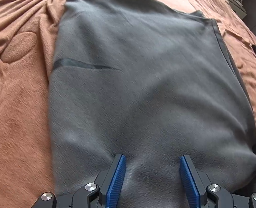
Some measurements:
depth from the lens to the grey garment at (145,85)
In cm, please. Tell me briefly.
Roughly 14.5 centimeters.
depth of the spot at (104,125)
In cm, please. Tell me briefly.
Roughly 12.3 centimeters.
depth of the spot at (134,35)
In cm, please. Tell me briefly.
Roughly 17.8 centimeters.
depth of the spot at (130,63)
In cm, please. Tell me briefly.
Roughly 15.4 centimeters.
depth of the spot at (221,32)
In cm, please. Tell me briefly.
Roughly 33.4 centimeters.
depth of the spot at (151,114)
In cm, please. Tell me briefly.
Roughly 13.4 centimeters.
